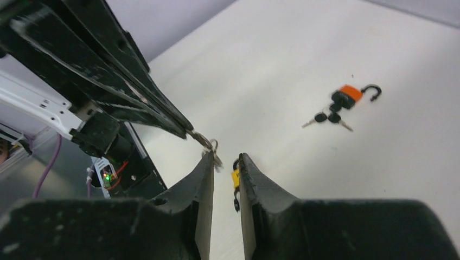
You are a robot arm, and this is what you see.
Question: Sorting the image centre and the padlock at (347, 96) by x descending, which comes first, the object or the centre?
Answer: the object

Question: Suppose the left side of the image were blacked out. Would the padlock be hidden?
Answer: no

